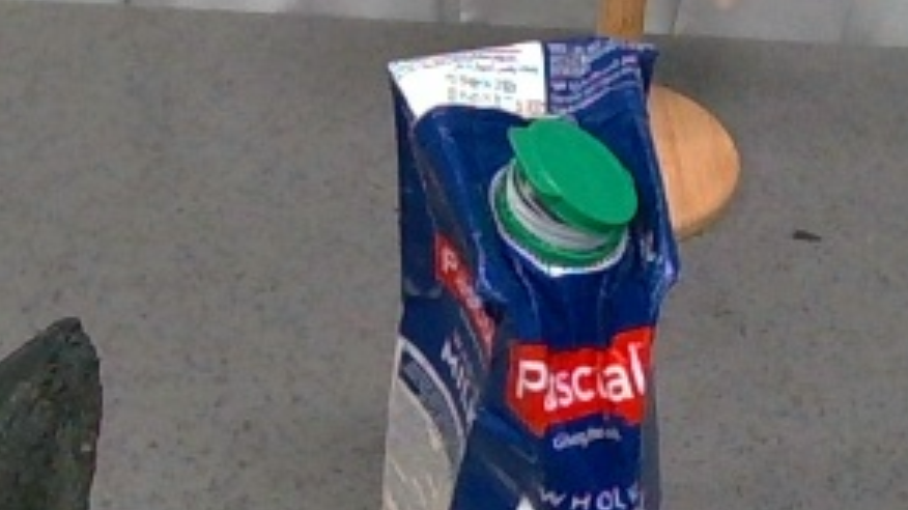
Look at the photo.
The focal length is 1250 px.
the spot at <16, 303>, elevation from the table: 0.0 centimeters.
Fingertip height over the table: 28.2 centimeters.
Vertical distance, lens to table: 35.3 centimeters.
